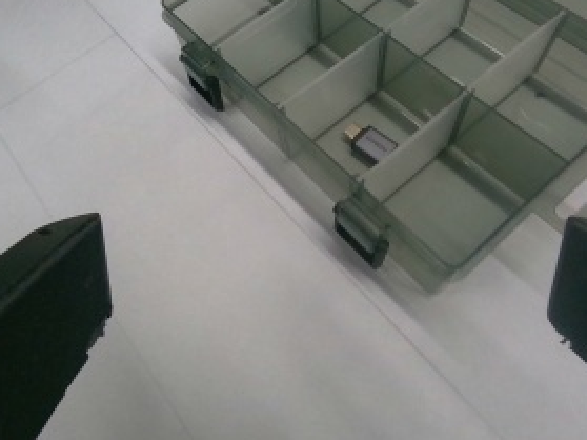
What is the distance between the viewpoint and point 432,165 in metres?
0.221

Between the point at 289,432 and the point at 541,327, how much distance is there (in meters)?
0.111

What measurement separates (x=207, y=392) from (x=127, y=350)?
0.041 metres

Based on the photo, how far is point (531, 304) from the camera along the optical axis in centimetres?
19.3

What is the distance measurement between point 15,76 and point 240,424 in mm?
245

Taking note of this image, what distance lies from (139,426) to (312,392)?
73 mm

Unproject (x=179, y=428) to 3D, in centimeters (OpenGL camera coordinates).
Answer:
(-4.6, -8.5, -18.7)

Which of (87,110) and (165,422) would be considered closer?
(165,422)

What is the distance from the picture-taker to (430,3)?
0.700ft

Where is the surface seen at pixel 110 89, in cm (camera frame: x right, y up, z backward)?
(-10.8, 7.7, -26.5)

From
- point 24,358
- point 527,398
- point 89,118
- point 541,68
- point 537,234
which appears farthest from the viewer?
point 89,118

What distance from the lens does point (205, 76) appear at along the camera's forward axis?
22.2 centimetres

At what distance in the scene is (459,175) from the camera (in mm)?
218

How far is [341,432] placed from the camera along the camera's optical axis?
0.181m

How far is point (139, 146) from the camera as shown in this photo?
246 millimetres

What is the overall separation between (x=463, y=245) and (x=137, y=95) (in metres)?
0.193

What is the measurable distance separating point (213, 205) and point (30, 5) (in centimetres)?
21.0

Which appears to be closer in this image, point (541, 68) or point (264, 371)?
point (264, 371)

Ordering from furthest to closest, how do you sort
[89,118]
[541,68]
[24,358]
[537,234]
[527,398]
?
[89,118]
[541,68]
[537,234]
[527,398]
[24,358]

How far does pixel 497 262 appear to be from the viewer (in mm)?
201

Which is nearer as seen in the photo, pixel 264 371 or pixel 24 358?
pixel 24 358

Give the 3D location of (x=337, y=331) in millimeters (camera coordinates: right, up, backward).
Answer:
(19, -47, -196)

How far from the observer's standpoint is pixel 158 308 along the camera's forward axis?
0.209 m
